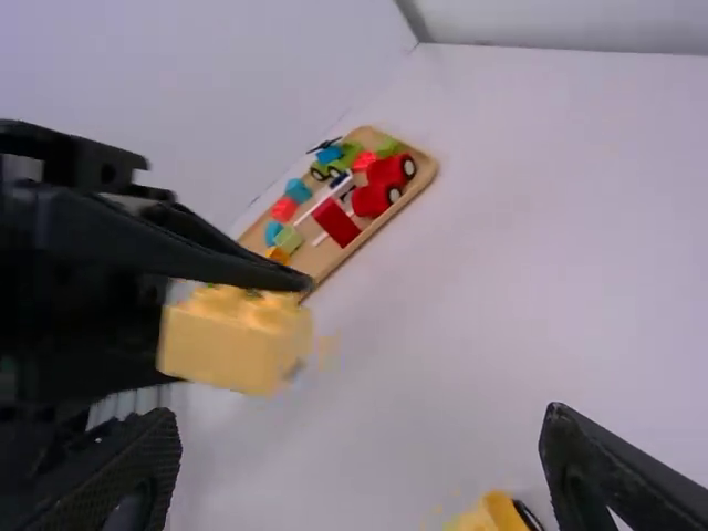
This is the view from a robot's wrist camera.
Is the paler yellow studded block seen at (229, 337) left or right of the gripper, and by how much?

left 1.4 inches

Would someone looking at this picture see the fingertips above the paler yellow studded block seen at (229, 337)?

no

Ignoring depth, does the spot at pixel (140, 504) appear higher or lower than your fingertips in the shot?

lower

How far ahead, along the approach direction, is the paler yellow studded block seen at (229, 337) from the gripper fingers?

approx. 1.1 inches

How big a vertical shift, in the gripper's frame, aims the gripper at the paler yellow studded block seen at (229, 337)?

up 0.2 inches

